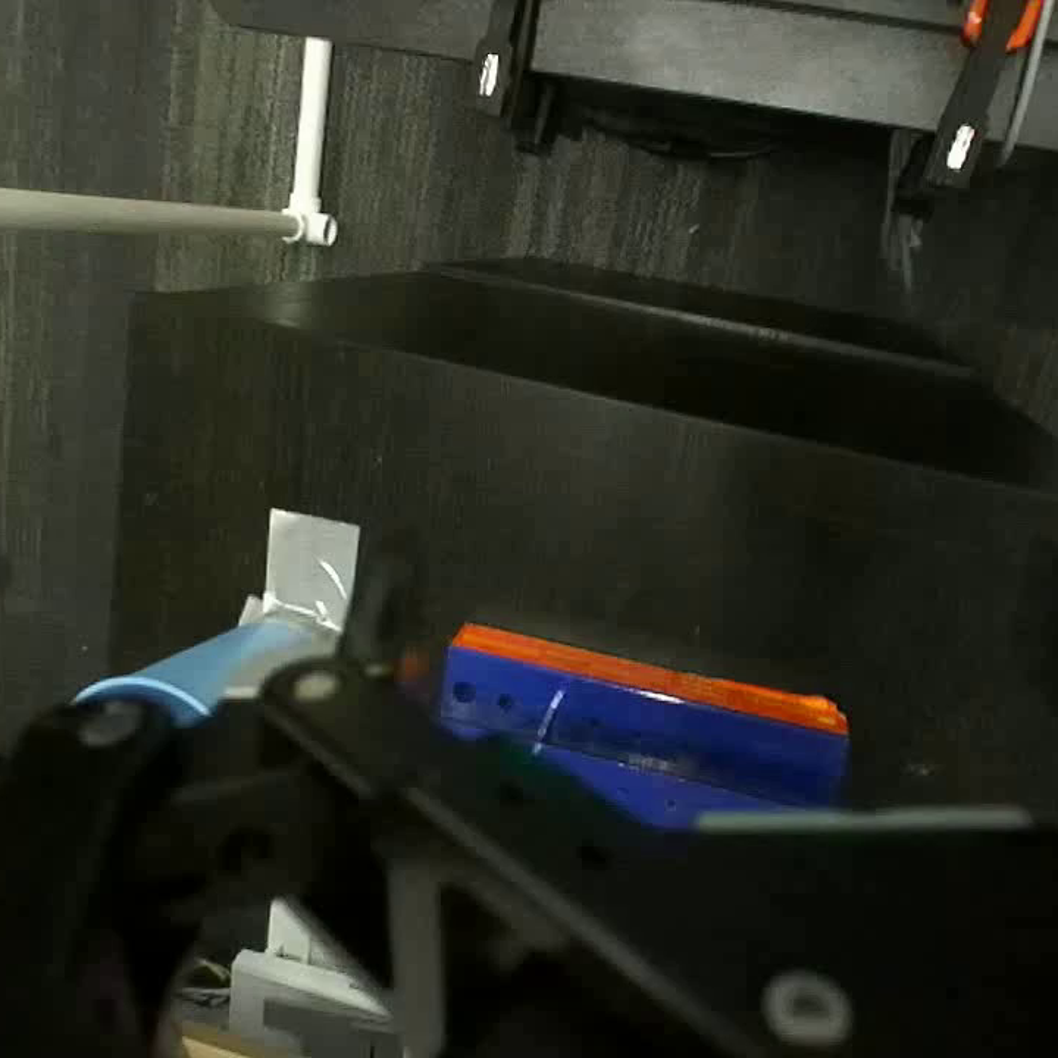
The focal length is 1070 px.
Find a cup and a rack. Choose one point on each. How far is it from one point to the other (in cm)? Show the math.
Cup: at (203, 664), depth ~ 46.6 cm
Rack: at (634, 736), depth ~ 49.9 cm
Offset in the image plane ~ 19.3 cm
Depth offset = 49.9 - 46.6 = 3.3 cm
Straight-line distance = sqrt(offset in the image plane**2 + depth offset**2) = sqrt(19.3**2 + 3.3**2) = 19.6 cm
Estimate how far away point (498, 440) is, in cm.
51.2
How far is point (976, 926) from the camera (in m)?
0.082
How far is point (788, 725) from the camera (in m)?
0.487
